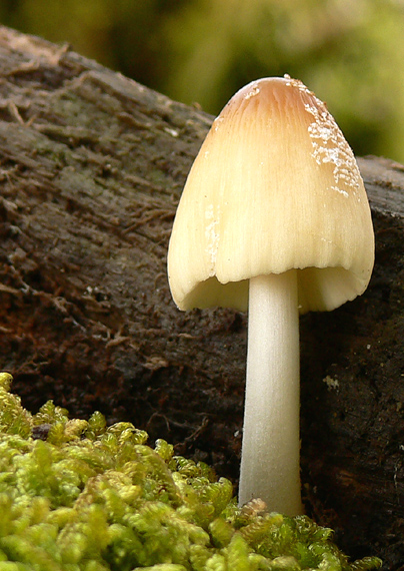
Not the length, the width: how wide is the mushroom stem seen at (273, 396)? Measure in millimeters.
7 millimeters
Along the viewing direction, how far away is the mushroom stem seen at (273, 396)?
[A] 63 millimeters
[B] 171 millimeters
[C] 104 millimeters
[C]
